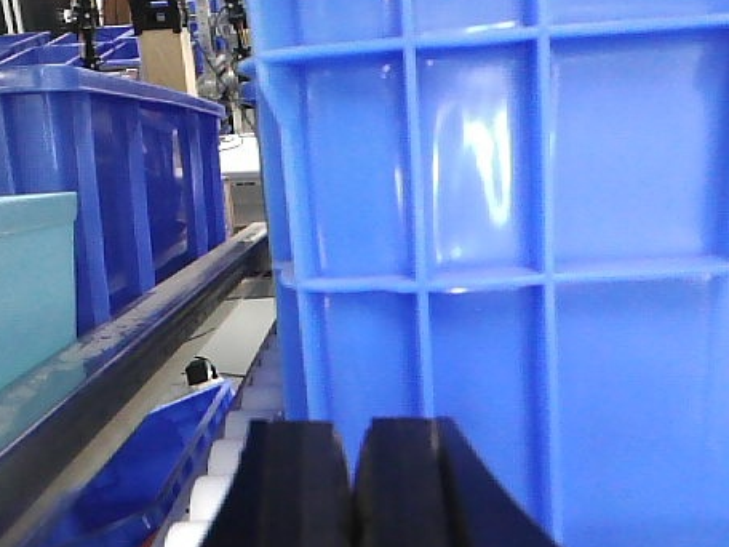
(1) What's the as-the-crow-flies distance from the ribbed dark blue bin at pixel <557, 235> to point <648, 26>? I need it in cm. Roughly is fine.
Solution: 6 centimetres
(2) How far back is point <67, 333> relative to point <330, 128>, as seen by the camera? I need it in cm. Roughly is fine.
Solution: 25 centimetres
(3) Compute the depth of point <515, 432> in camera coordinates. I need it in cm. Roughly is fine.
Solution: 23 centimetres
(4) The ribbed dark blue bin at pixel <557, 235> is less than 9 centimetres from camera, true? True or false?
Solution: false
(5) Is it the case that point <648, 26> is closer to the camera than point <589, 448>? True or false?
Solution: true
(6) How far into the scene is point <619, 111>, counting from the camera? I need it in cm. Roughly is fine.
Solution: 20 centimetres
(7) How far off is point <53, 303> from whoever took this picture? I need it in cm. Roughly is fine.
Solution: 44 centimetres
